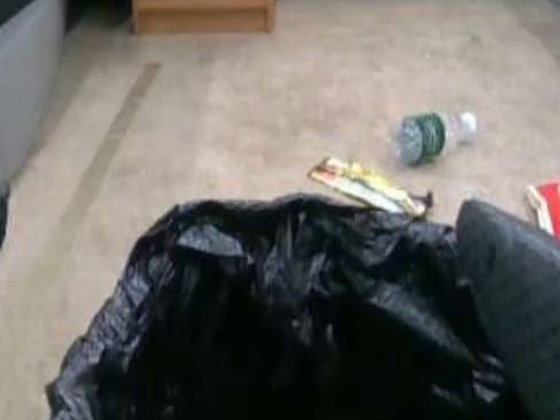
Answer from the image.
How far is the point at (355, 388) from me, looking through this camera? 13.4 in
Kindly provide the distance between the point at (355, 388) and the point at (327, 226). 2.9 in
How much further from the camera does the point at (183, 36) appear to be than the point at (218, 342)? 49.1 in
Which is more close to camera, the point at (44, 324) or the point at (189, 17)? The point at (44, 324)
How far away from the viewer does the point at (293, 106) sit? 47.5 in
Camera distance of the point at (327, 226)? 13.0 in
